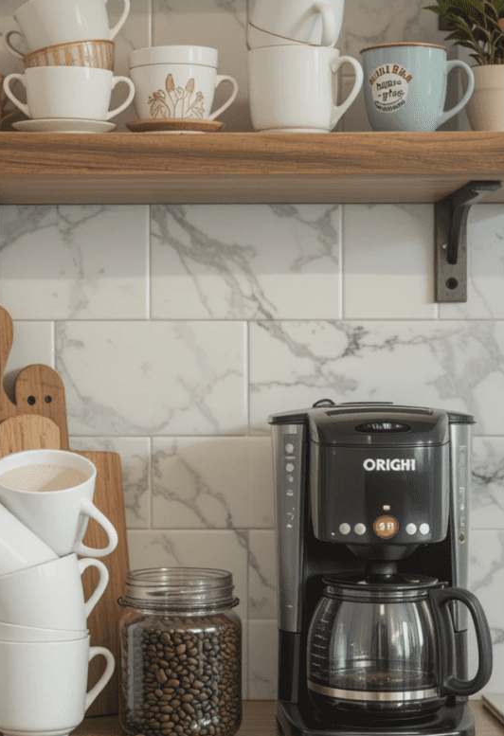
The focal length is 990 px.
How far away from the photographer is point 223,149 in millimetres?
1179

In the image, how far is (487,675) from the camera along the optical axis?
1.07 meters

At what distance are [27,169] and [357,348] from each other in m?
0.54

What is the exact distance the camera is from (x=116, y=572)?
1361mm

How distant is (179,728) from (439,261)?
0.73 m

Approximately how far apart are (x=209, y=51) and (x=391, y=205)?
0.37 metres

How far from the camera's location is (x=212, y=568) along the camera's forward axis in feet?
4.41

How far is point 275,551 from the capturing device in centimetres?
140

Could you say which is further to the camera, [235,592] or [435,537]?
[235,592]

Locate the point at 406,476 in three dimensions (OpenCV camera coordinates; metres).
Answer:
(0.17, 0.12, 1.12)

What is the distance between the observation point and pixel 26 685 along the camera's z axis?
1.15 m

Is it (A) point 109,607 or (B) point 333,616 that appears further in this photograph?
(A) point 109,607

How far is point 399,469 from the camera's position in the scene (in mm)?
1115

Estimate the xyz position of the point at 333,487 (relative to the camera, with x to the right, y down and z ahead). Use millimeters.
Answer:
(92, 136, 1128)

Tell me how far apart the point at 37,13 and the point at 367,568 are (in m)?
0.78

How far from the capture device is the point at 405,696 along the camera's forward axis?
1.09 meters

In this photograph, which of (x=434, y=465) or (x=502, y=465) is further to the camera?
(x=502, y=465)

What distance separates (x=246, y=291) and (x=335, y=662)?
56cm

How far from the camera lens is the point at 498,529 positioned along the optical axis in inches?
56.7

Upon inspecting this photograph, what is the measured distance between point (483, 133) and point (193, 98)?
0.35 m

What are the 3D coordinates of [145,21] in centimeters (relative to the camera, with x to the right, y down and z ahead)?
(-15, -50, 144)
